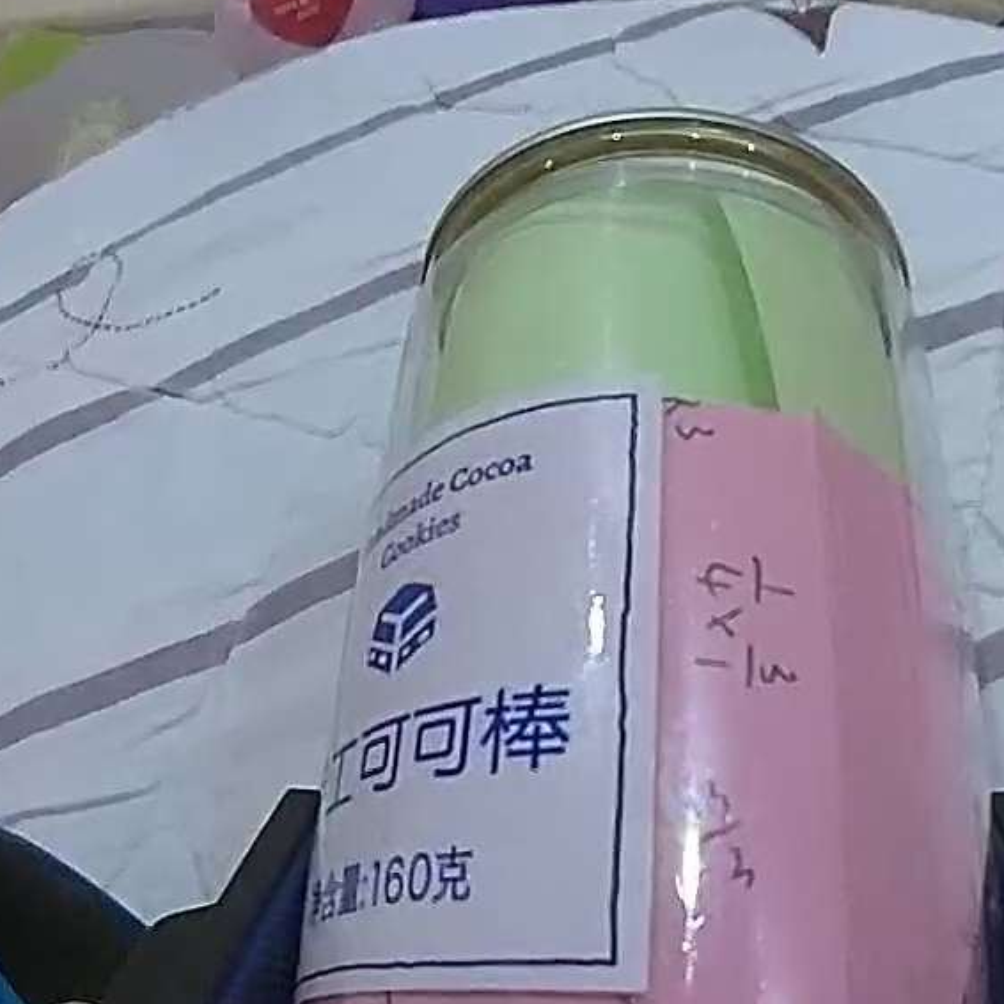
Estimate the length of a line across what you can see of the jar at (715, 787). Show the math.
Actual size ≈ 5.9 cm
Opposite edges: (323, 787), (983, 787)
Size in the image = 983 - 323 = 660 px
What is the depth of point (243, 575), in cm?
17.9
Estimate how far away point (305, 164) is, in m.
0.246
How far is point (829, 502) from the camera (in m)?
0.099
